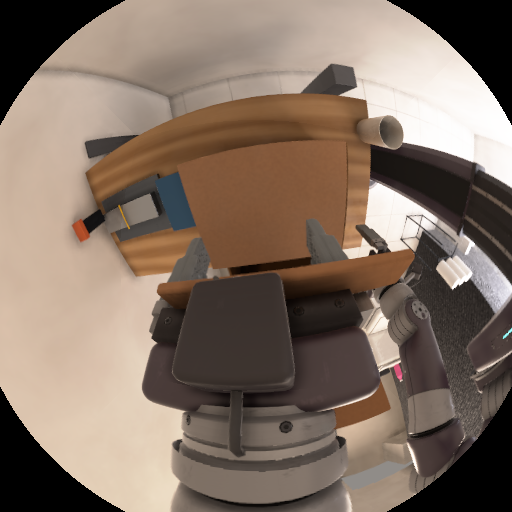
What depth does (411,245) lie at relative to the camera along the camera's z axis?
1.36 metres

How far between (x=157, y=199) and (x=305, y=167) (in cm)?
33.2

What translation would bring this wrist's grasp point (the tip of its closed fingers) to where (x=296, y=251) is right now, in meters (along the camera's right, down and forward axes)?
(0.066, 0.007, 0.114)

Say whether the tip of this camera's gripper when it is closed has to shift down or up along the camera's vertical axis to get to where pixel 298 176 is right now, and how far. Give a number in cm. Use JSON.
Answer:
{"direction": "up", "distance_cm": 8.8}

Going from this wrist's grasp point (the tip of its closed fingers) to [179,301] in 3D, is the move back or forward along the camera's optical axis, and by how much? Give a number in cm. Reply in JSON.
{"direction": "back", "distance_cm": 8.6}

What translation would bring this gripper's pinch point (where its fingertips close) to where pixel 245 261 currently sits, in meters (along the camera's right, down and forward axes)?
(-0.016, 0.023, 0.125)

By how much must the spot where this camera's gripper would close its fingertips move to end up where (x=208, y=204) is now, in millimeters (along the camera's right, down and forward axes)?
(-64, -56, 66)

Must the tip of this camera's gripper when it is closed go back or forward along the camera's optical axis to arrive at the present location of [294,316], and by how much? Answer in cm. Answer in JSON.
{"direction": "back", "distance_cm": 9.3}

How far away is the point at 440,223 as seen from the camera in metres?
1.11

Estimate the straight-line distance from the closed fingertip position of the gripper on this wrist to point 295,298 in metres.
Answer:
0.09

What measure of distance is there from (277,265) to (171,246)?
0.29 meters

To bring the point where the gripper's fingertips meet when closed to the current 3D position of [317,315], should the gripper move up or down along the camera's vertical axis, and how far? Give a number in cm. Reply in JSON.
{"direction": "down", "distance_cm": 3.8}

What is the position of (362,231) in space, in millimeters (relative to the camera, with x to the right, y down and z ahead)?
(229, -53, 322)

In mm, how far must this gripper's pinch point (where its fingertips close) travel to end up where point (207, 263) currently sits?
50

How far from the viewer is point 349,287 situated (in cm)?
6.9

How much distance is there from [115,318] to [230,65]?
1.21m

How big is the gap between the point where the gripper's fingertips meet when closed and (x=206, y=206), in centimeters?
11.0

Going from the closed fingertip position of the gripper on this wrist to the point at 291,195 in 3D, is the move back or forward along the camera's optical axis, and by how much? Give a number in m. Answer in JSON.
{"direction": "forward", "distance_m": 0.060}

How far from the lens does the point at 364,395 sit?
0.116 ft

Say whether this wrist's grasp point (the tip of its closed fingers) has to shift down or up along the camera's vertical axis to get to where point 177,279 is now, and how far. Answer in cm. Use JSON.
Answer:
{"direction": "down", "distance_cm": 3.0}
